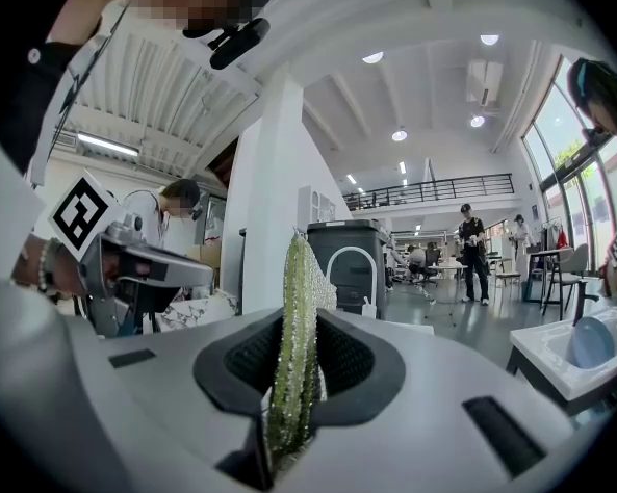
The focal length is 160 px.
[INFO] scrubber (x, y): <297, 327>
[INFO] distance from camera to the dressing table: No dressing table in this image.
